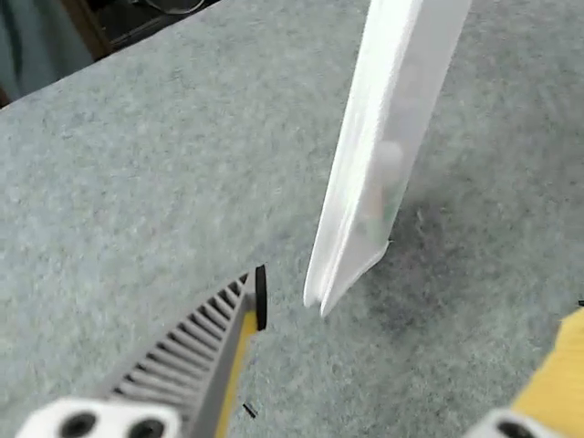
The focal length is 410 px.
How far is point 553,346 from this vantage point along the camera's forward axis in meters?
0.315

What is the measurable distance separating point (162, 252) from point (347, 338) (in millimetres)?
173

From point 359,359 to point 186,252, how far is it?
6.64 inches

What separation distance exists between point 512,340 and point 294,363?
6.55 inches

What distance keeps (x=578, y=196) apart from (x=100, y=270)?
42.2 centimetres

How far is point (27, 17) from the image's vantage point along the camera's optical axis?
80.8cm

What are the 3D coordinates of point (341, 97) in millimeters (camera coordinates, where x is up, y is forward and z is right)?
(121, 432, 62)

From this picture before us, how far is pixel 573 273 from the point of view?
336 millimetres

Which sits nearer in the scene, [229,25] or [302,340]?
[302,340]

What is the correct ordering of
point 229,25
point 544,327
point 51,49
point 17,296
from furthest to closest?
1. point 51,49
2. point 229,25
3. point 17,296
4. point 544,327

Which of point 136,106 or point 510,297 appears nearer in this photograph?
point 510,297

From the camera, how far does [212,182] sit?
1.296 feet

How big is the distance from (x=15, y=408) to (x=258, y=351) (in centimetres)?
18.9

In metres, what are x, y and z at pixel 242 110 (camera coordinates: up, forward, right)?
(0.107, 0.432, -0.041)

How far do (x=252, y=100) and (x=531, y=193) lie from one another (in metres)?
0.280

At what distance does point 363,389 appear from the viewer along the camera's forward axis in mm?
307

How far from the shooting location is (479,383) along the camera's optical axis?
30.5 cm

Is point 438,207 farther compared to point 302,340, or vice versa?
point 438,207

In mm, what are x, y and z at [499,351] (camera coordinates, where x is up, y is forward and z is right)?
(-103, 314, 164)

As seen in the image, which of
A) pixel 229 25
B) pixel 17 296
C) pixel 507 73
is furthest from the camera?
pixel 229 25

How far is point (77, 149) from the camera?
42.3cm

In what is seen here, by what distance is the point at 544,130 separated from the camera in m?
0.397

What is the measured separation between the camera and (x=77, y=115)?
44.3 cm
